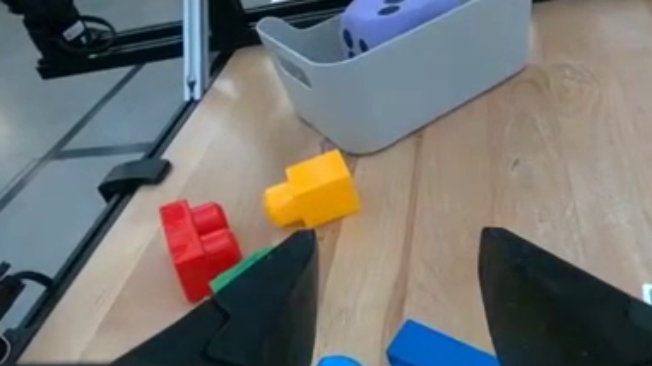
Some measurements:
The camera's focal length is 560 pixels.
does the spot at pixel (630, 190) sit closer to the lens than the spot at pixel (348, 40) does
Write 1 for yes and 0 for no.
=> 1
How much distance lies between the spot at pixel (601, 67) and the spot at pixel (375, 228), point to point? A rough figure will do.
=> 9 in.
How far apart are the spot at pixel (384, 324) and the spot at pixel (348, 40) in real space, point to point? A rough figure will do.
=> 8 in.
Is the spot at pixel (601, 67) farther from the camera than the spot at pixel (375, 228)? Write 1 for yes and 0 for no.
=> 1
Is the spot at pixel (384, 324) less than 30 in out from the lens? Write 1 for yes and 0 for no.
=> 1
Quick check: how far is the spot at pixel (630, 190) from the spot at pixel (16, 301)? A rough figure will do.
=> 15 in.
